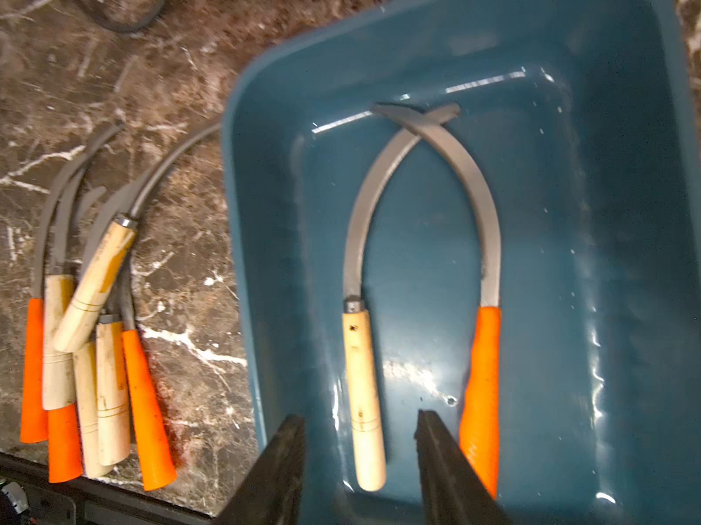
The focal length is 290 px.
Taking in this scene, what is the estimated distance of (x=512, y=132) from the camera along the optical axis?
0.209 meters

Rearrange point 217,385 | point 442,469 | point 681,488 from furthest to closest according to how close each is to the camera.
point 217,385, point 681,488, point 442,469

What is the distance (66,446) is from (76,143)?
0.997 ft

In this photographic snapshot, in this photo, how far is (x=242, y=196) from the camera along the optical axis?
0.651 feet

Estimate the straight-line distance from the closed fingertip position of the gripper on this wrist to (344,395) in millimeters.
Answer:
161

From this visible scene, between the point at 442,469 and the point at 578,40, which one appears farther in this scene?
the point at 578,40

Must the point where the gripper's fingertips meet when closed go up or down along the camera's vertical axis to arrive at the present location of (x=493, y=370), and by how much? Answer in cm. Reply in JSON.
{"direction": "down", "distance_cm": 2.1}

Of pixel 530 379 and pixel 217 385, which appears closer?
pixel 530 379

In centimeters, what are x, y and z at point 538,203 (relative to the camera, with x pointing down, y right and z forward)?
(-4.0, 13.5, 20.6)

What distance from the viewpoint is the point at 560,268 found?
0.669 feet

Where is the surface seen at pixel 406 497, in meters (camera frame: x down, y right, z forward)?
(0.177, 0.046, 0.237)

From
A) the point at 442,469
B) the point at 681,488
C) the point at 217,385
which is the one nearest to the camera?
the point at 442,469

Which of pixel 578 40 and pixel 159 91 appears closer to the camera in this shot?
pixel 578 40

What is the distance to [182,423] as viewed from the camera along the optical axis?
307 millimetres

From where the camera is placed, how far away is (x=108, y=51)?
314mm

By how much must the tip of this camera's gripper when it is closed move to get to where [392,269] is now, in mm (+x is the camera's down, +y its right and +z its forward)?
(-45, 30, 138)

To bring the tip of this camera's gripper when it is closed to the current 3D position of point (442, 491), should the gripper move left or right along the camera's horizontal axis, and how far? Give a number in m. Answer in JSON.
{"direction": "right", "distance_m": 0.017}

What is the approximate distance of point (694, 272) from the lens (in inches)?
5.20

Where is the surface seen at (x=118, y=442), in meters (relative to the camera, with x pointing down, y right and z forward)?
(0.166, -0.229, 0.302)

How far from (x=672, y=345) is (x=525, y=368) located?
0.269 ft

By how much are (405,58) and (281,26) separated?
0.451ft

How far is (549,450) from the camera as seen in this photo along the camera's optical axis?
21.0 centimetres

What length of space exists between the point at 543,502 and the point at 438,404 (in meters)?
0.097

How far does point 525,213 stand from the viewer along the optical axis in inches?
8.20

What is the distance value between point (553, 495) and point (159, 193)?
418 mm

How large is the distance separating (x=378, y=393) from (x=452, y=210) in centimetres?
14.8

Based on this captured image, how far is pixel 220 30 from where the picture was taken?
0.278m
